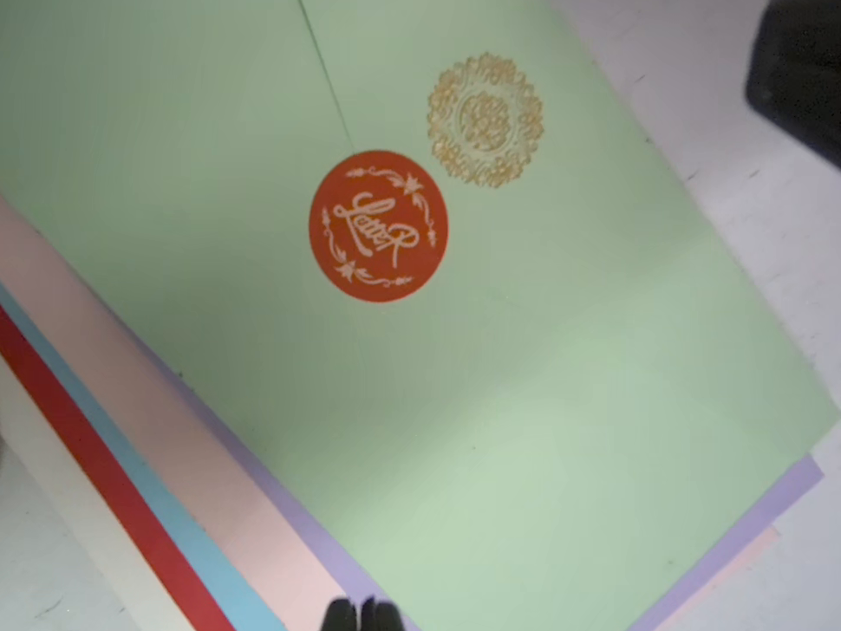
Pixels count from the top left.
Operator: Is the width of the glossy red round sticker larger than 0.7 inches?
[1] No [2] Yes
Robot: 2
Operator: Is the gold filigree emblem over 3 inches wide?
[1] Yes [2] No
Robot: 2
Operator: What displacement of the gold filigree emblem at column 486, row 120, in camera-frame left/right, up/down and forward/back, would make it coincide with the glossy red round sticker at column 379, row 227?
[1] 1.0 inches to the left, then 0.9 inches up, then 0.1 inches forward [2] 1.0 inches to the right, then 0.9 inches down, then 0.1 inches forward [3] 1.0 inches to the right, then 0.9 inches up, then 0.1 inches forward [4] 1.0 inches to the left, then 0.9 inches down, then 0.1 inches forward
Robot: 4
